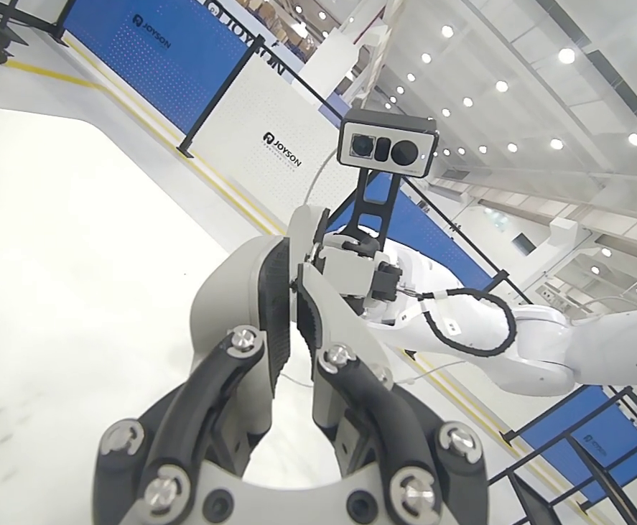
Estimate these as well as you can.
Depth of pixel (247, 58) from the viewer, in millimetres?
It's about 2720 millimetres away.

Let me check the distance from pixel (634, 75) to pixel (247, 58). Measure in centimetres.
The distance is about 359.9 centimetres.

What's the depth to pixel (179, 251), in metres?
0.487 metres from the camera.

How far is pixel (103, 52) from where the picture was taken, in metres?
Estimated at 2.732 metres.

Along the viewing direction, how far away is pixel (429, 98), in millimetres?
6462 millimetres.

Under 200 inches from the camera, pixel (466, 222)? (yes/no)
no

